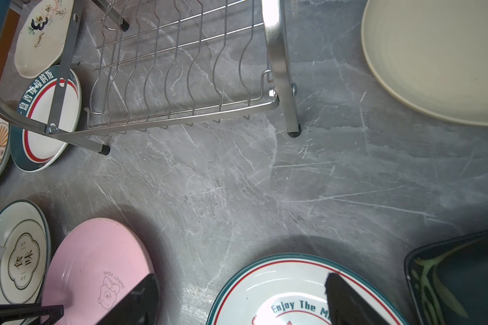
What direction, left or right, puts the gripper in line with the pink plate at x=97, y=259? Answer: left
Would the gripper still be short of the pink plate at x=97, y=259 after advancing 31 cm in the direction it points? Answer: no
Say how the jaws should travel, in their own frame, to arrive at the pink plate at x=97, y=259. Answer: 21.7 cm left / 16.1 cm down / 15.3 cm forward
